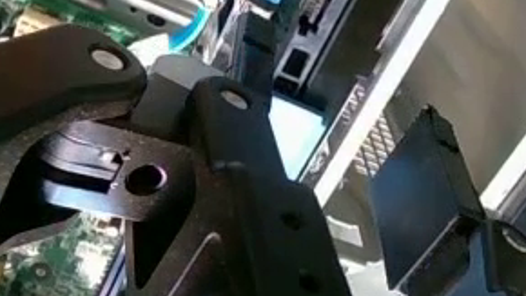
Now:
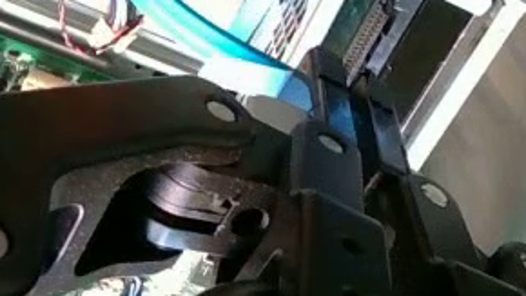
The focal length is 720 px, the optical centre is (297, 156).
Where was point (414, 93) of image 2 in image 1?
out of view
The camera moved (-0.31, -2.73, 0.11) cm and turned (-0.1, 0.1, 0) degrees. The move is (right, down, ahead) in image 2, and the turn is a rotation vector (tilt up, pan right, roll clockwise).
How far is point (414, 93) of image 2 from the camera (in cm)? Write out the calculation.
Match in image 1: out of view, so can't triangulate
Estimated depth ≈ 18.3 cm
